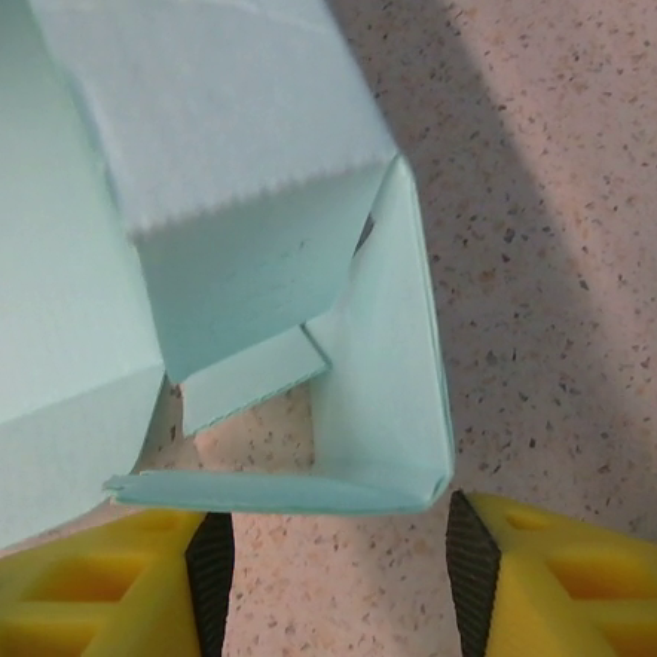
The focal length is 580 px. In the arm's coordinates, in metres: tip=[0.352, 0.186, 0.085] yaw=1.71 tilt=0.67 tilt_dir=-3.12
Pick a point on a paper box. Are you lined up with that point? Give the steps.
Paper box: pixel (8, 360)
Going straight down, the gripper lands at: (316, 482)
Offset right in the picture ≈ -0.089 m
Offset up in the picture ≈ 0.035 m
Picture right, in the arm's axes = (cos(yaw), sin(yaw)) = (cos(1.71), sin(1.71)) = (-0.139, 0.990)
Picture up, in the arm's axes = (-sin(yaw), cos(yaw)) = (-0.990, -0.139)
Move = offset right × picture right + offset up × picture up = -0.089 × (-0.139, 0.990) + 0.035 × (-0.990, -0.139) = (-0.022, -0.093) m
Goal = tip + move = (0.352, 0.186) + (-0.022, -0.093) = (0.330, 0.093) m
Length of the move = √((-0.022)² + (-0.093)²) = 0.096 m
Lined up (within 0.02 m)? 0.096 ≥ 0.02, so no
